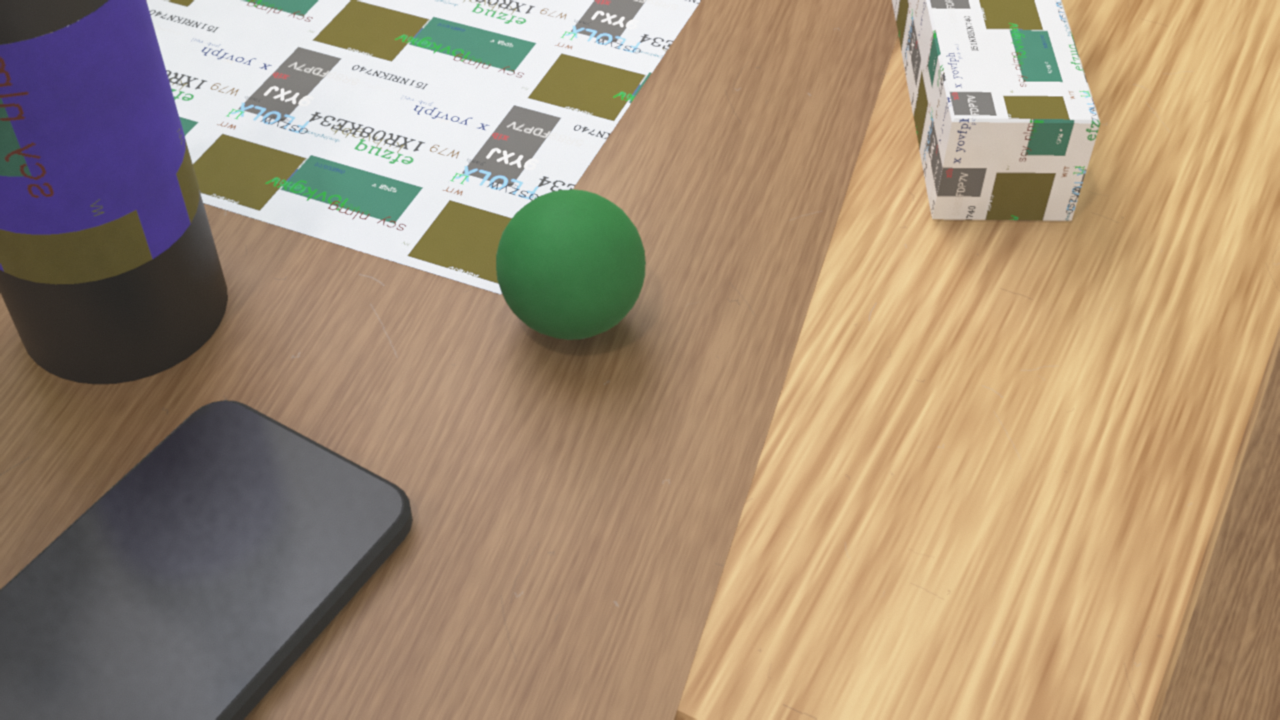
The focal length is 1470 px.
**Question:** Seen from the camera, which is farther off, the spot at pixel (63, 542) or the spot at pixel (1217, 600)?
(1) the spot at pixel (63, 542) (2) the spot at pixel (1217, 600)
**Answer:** (2) the spot at pixel (1217, 600)

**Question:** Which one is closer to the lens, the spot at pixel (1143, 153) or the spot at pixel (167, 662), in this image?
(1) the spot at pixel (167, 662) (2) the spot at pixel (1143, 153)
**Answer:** (1) the spot at pixel (167, 662)

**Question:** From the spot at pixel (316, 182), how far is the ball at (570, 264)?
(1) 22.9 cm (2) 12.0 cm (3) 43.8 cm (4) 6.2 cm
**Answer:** (2) 12.0 cm

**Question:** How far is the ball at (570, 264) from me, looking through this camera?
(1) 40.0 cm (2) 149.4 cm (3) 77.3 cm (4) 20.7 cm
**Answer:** (1) 40.0 cm

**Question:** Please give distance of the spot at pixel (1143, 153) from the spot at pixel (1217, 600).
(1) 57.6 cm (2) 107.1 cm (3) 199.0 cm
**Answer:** (2) 107.1 cm

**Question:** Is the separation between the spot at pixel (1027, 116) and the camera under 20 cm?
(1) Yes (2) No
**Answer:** (2) No

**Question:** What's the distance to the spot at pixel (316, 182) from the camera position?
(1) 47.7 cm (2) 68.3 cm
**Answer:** (1) 47.7 cm

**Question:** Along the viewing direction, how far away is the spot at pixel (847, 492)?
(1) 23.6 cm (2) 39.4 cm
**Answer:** (2) 39.4 cm

